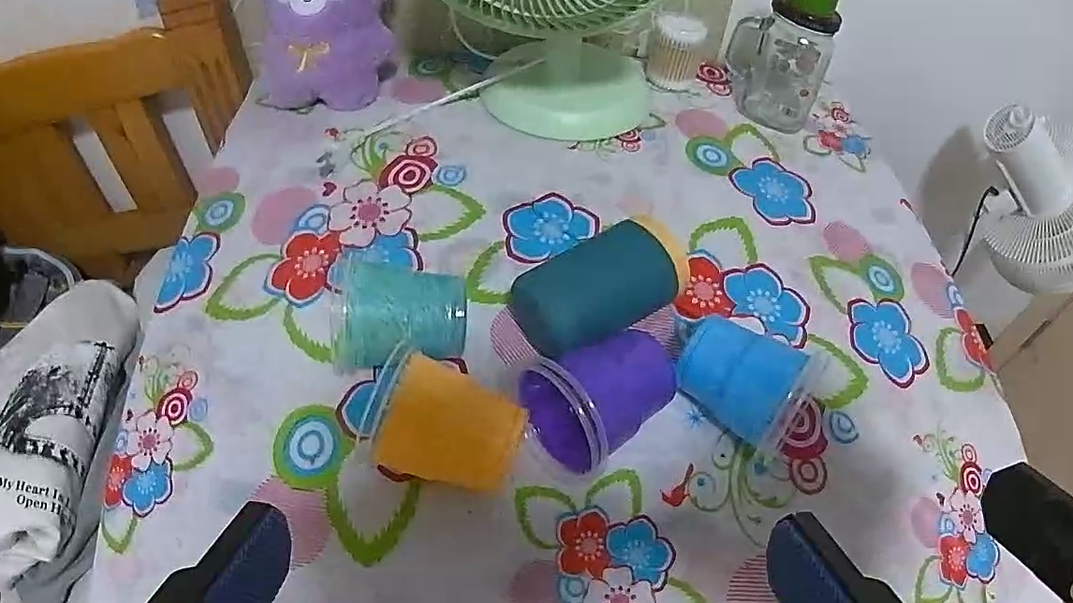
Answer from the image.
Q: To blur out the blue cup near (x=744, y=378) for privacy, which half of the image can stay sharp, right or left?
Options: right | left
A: left
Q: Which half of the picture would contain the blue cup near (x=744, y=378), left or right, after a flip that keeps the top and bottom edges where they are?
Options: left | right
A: left
